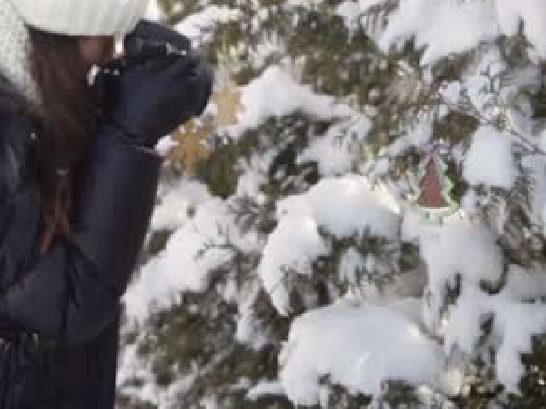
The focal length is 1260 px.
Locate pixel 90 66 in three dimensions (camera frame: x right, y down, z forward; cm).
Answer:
(-31, -23, 211)

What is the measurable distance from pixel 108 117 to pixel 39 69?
141mm

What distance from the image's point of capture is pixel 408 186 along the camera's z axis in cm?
332

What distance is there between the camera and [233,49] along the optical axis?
3.97m

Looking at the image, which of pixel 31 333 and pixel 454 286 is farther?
pixel 454 286

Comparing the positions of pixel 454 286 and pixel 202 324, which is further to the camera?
pixel 202 324

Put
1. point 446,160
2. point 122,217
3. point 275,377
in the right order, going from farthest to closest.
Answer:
1. point 275,377
2. point 446,160
3. point 122,217

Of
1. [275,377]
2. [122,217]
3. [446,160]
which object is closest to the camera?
[122,217]

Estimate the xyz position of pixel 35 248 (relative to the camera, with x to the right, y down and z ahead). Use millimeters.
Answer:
(-363, 67, 1915)

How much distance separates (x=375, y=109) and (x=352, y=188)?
0.44 meters

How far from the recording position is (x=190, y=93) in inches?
81.0

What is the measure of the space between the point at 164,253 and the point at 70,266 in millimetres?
2186

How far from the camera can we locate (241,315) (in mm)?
3917

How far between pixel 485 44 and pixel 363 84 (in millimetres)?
799

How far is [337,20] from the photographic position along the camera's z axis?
368cm

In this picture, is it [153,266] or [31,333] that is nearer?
[31,333]

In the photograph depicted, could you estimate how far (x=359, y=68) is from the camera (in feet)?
12.3

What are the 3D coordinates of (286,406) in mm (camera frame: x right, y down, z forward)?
(40, 599, 3752)

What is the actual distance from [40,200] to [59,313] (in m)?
0.18

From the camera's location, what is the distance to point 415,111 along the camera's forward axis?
3.03m

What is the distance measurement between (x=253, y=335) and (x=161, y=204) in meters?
0.76

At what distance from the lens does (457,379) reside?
3.24 meters

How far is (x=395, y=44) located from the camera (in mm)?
3299
